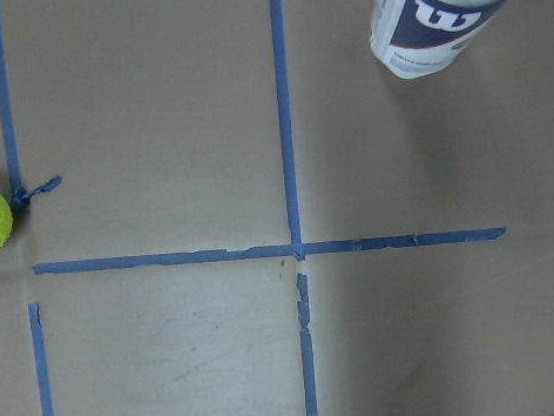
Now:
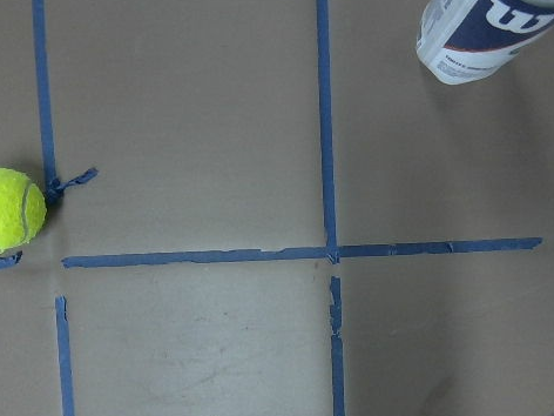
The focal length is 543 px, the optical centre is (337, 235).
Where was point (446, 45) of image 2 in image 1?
[391, 42]
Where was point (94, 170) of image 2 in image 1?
[58, 178]
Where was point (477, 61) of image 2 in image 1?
[423, 57]
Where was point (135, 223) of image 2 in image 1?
[102, 229]
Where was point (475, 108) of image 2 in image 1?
[434, 101]
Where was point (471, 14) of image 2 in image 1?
[403, 15]
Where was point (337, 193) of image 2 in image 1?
[299, 191]
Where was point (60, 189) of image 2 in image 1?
[26, 198]
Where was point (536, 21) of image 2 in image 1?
[464, 20]
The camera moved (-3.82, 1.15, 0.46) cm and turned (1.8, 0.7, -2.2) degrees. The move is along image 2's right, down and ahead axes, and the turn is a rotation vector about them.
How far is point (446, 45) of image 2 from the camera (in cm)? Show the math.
Match in image 1: (391, 42)
Lens distortion: small
Corrected for the turn = (391, 42) rotated by (-1.8, -0.7, 2.2) degrees = (391, 63)
Parallax in x = 391 - 446 = -55 px
Pixels from centre = 391 - 337 = 54 px
Depth = (focal length * move right - pixels from centre * move ahead) / parallax = (543 * (-3.82) - 54 * 0.46) / (-55) = (-2074.26 - 24.84) / (-55) = -2099.1 / (-55) = 38.2 cm
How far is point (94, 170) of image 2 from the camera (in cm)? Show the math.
Match in image 1: (58, 178)
Lens distortion: small
Corrected for the turn = (58, 178) rotated by (-1.8, -0.7, 2.2) degrees = (53, 184)
Parallax in x = 53 - 94 = -41 px
Pixels from centre = 53 - 337 = -284 px
Depth = (focal length * move right - pixels from centre * move ahead) / parallax = (543 * (-3.82) - (-284) * 0.46) / (-41) = (-2074.26 - (-130.64)) / (-41) = -1943.62 / (-41) = 47.4 cm
